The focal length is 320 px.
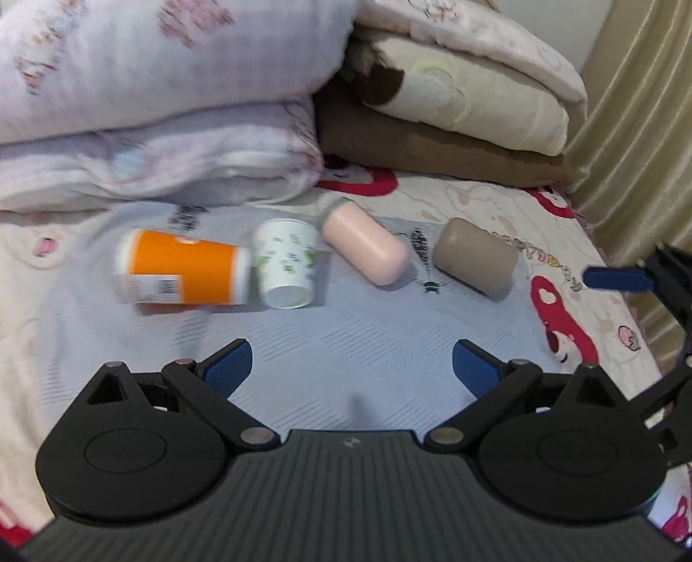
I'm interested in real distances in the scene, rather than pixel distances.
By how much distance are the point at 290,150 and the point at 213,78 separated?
14.3cm

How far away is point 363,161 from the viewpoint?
56.6 cm

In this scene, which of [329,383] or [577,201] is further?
[577,201]

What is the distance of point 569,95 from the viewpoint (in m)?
0.516

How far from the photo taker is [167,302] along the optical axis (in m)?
0.286

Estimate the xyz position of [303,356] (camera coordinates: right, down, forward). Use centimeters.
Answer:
(-4.7, 9.2, 31.9)

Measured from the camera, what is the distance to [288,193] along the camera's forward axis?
453mm

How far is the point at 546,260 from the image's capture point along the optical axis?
56.4 centimetres

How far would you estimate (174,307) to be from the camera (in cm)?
30.9

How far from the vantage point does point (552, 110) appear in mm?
529

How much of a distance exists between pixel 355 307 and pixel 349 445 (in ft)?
1.028

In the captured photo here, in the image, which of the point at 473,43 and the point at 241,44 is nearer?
the point at 241,44

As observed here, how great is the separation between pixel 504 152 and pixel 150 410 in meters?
0.736

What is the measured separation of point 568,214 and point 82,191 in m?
1.016

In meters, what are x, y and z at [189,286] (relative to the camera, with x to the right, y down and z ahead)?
(-0.153, 0.019, 0.281)

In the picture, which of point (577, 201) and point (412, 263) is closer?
point (412, 263)

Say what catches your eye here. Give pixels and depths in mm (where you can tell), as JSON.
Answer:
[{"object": "light blue mat", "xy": [346, 346], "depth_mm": 338}, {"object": "white patterned cup", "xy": [288, 268], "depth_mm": 318}, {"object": "curtain", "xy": [640, 130]}, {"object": "pink cup", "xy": [368, 249], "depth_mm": 375}, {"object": "tan cup", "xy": [474, 257], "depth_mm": 397}, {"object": "orange cup", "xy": [182, 273], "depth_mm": 275}]

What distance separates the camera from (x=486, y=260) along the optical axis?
0.392m
